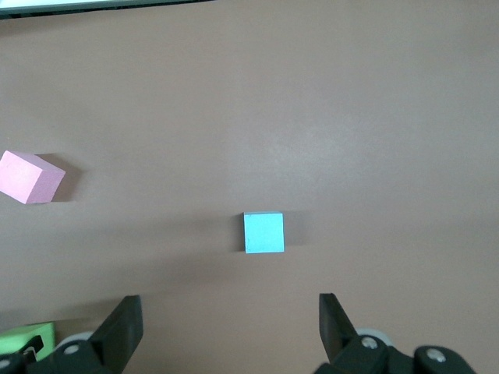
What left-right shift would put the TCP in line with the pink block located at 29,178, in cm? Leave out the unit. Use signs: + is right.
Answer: -32.4
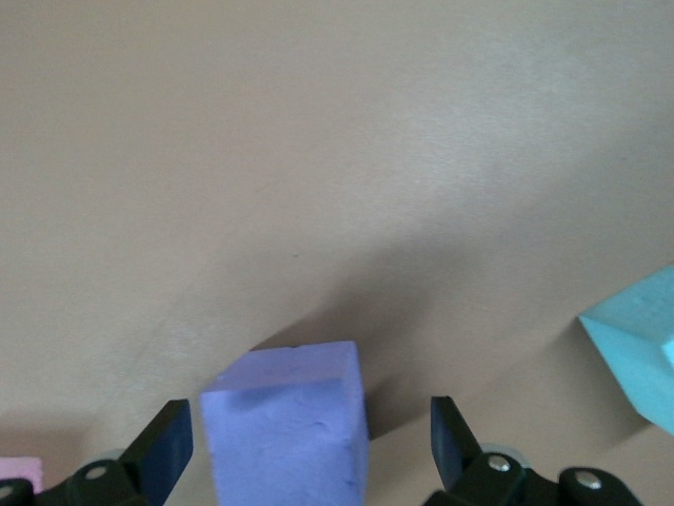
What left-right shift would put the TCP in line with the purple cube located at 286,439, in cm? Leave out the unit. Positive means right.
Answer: -1.0
